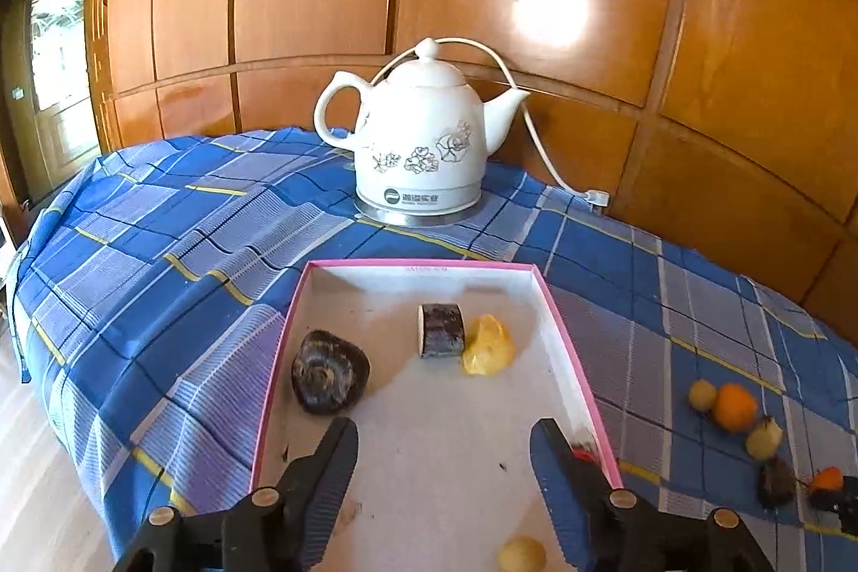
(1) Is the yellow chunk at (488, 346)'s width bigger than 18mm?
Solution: yes
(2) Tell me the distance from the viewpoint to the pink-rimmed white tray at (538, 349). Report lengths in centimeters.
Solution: around 27.2cm
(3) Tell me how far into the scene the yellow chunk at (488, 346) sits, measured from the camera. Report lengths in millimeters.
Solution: around 236mm
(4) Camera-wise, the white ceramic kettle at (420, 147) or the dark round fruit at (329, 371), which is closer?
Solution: the dark round fruit
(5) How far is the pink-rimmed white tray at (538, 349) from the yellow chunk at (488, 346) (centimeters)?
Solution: around 5.6cm
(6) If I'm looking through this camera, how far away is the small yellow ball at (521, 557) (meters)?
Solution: around 0.149m
